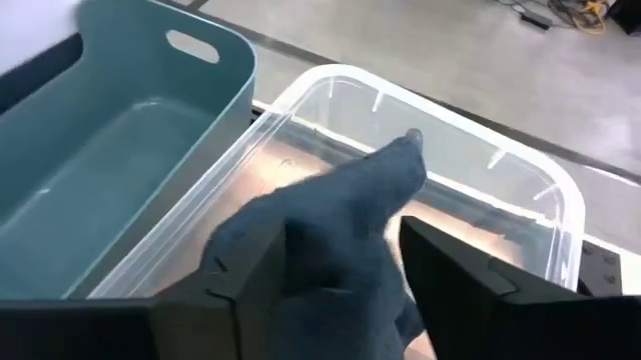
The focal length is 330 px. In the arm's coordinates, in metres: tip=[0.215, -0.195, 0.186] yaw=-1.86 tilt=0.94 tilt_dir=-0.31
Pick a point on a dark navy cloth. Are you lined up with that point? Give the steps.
Dark navy cloth: at (341, 251)
Going straight down, the gripper lands at: (350, 236)
Gap right in the picture ~ -0.005 m
Gap up in the picture ~ -0.008 m
Picture right, in the arm's axes = (cos(yaw), sin(yaw)) = (cos(-1.86), sin(-1.86)) = (-0.285, -0.958)
Picture up, in the arm's axes = (-sin(yaw), cos(yaw)) = (0.958, -0.285)
Move = gap right * picture right + gap up * picture up = -0.005 * (-0.285, -0.958) + (-0.008) * (0.958, -0.285) = (-0.006, 0.007) m
Goal = tip + move = (0.215, -0.195) + (-0.006, 0.007) = (0.209, -0.188) m
Distance to move = sqrt((-0.006)**2 + 0.007**2) = 0.009 m
Lined up (within 0.02 m)? 0.009 < 0.02, so yes
